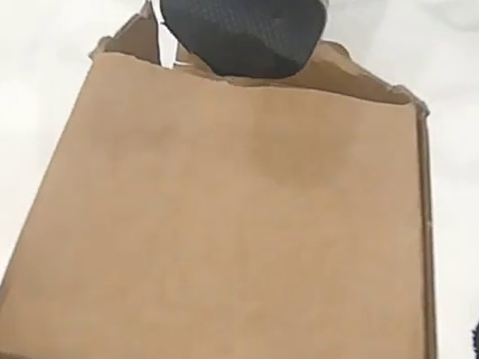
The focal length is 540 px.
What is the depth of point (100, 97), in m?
0.126
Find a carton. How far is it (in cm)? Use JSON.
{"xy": [238, 205], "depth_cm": 10.9}
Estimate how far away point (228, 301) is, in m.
0.098
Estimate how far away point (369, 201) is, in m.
0.113
